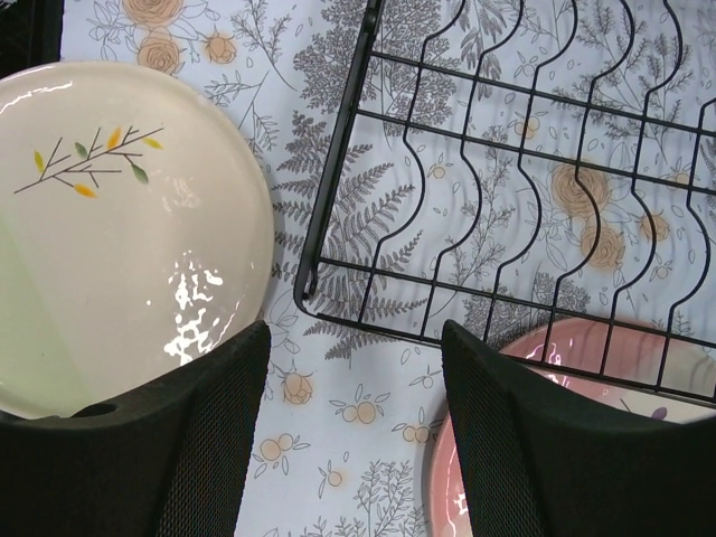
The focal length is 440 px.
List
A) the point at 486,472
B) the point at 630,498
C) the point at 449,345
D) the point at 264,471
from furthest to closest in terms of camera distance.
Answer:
the point at 264,471 → the point at 449,345 → the point at 486,472 → the point at 630,498

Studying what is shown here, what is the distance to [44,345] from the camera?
250 millimetres

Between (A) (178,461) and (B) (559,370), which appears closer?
(A) (178,461)

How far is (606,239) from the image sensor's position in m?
0.28

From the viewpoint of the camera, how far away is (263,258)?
0.853 ft

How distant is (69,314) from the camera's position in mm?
253

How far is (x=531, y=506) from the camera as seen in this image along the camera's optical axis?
7.1 cm

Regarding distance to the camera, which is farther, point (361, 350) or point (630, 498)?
point (361, 350)

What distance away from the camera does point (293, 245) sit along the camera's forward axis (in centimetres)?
27.1

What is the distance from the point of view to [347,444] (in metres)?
0.26

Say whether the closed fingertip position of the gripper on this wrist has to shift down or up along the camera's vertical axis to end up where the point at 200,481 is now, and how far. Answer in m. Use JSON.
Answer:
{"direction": "down", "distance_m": 0.022}

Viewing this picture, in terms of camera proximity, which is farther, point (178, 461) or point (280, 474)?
point (280, 474)

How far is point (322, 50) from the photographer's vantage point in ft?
0.93

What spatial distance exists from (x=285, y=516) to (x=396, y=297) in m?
0.14

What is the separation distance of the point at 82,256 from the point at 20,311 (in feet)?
0.15

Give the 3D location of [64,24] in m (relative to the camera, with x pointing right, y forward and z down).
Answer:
(-0.187, 0.277, -0.159)

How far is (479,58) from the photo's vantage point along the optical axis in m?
0.29

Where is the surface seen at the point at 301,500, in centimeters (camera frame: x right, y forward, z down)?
(-3.4, 25.8, 13.4)

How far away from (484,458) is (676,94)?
0.32 metres

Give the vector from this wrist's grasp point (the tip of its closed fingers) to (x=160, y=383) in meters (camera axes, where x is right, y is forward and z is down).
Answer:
(-0.040, -0.058, 0.004)

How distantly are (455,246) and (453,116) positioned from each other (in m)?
0.09

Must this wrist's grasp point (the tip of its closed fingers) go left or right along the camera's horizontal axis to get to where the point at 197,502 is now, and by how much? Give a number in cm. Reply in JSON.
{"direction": "left", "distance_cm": 2.9}

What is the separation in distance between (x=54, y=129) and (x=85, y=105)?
0.02 metres

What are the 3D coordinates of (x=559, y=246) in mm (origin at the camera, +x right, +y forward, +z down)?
(129, 280, -17)

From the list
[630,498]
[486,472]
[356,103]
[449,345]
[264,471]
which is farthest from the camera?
[356,103]

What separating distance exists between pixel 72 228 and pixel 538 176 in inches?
11.38

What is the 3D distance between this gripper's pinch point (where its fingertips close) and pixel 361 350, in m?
0.12
